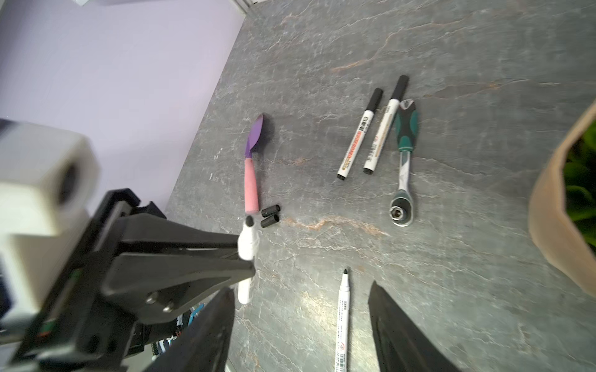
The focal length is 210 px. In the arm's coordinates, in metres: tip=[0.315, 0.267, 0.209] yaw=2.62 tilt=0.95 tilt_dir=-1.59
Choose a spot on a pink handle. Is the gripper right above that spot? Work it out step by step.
Pink handle: at (252, 167)
Spot straight below the gripper: (392, 274)
Offset right in the picture ≈ -0.233 m
Offset up in the picture ≈ 0.172 m
Picture right, in the arm's axes = (cos(yaw), sin(yaw)) = (cos(2.62), sin(2.62)) = (-0.867, 0.498)
Picture up, in the arm's axes = (-sin(yaw), cos(yaw)) = (-0.498, -0.867)
Move = offset right * picture right + offset up * picture up = -0.233 * (-0.867, 0.498) + 0.172 * (-0.498, -0.867) = (0.116, -0.265) m
New position = tip + move = (0.315, 0.267) + (0.116, -0.265) = (0.431, 0.002) m
Length of the move = sqrt(0.116^2 + (-0.265)^2) = 0.289 m
Lined up (within 0.02 m)? 0.289 >= 0.02, so no
